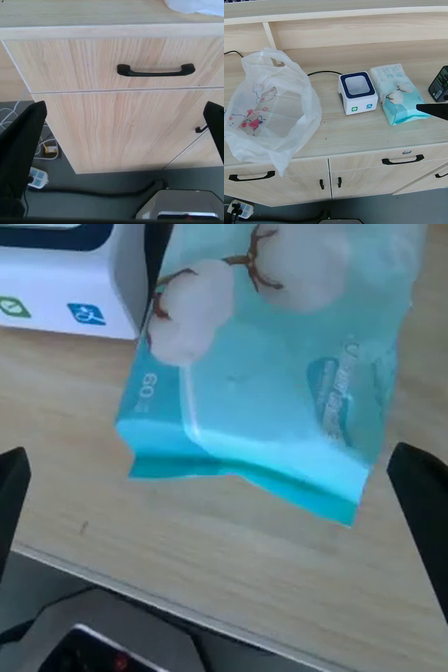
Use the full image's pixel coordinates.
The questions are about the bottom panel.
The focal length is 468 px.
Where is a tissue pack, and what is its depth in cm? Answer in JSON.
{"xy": [273, 367], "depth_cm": 17.7}
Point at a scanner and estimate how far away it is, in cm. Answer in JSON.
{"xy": [44, 275], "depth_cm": 21.9}
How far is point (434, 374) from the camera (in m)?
0.23
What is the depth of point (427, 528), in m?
0.11
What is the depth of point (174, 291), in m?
0.20
